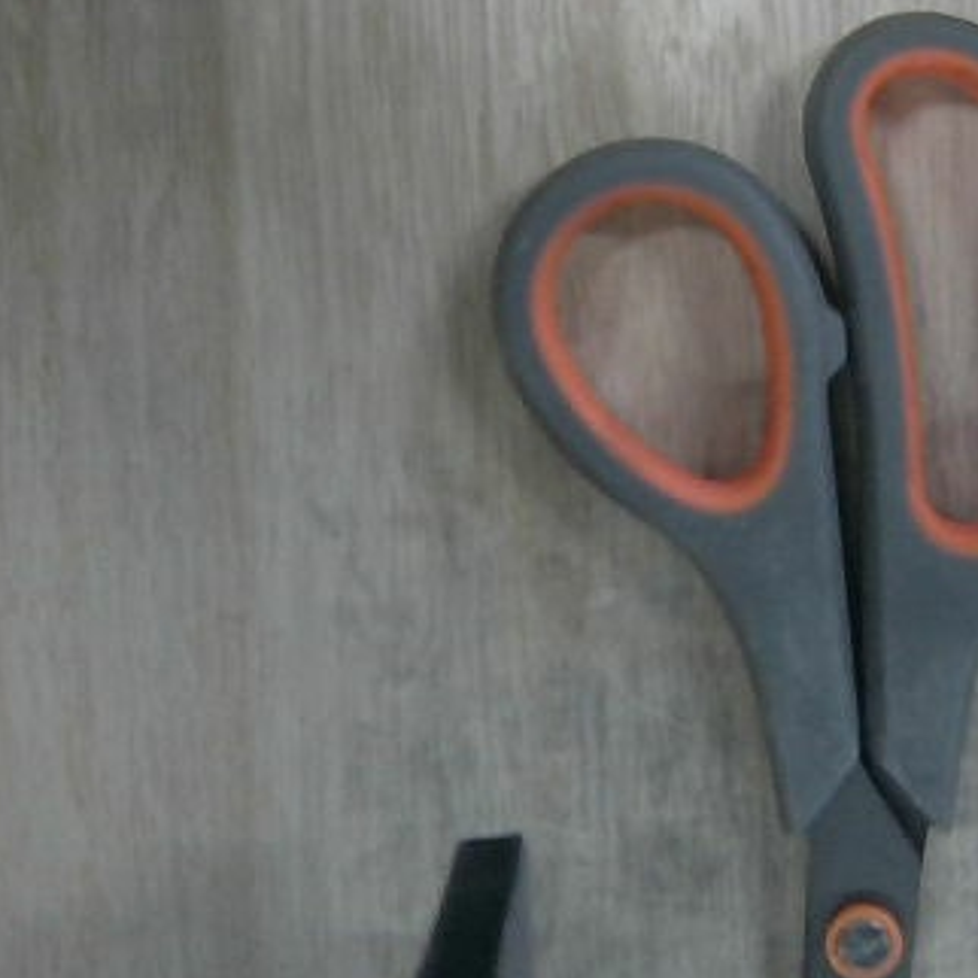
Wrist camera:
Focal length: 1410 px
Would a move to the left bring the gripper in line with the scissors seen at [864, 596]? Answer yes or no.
no
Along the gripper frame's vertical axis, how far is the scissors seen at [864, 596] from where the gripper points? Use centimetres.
up by 3.0 cm
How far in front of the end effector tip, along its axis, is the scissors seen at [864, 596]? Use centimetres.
2.7 cm
